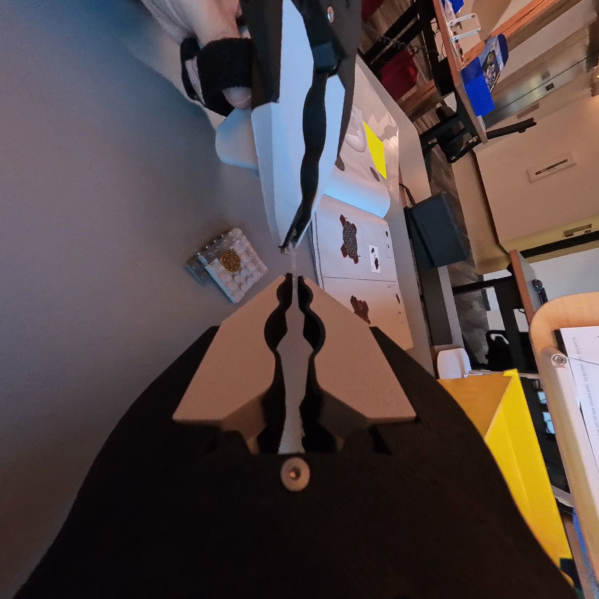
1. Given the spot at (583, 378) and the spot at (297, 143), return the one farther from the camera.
The spot at (583, 378) is the farther one.
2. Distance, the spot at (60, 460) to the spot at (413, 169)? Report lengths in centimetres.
Best guess: 65.2 centimetres.
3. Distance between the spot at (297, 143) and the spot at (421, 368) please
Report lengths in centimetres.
Around 11.4 centimetres, point to point.
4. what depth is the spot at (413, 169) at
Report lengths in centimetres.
Close to 53.7 centimetres.
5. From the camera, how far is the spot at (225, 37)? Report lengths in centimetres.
I'd say 11.6 centimetres.
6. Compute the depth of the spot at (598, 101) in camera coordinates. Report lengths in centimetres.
Close to 488.9 centimetres.
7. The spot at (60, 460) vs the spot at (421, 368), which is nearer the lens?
It's the spot at (421, 368).
